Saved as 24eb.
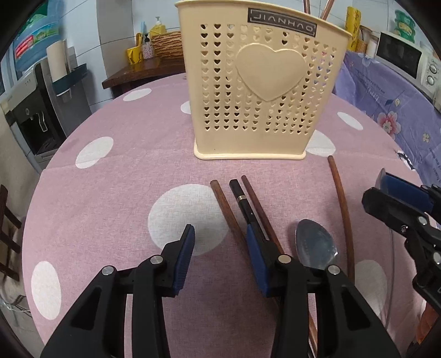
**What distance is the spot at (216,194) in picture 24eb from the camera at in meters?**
0.145

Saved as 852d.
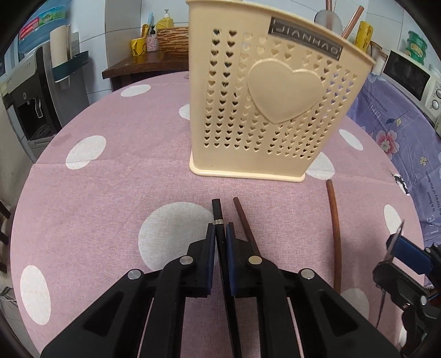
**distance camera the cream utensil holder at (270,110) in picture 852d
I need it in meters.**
0.111

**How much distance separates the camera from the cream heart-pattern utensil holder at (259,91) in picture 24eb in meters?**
0.118

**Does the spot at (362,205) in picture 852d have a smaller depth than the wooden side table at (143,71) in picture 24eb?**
yes

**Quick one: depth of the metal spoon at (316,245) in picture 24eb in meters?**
0.107

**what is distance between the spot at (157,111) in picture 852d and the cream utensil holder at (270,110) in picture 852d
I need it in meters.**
0.200

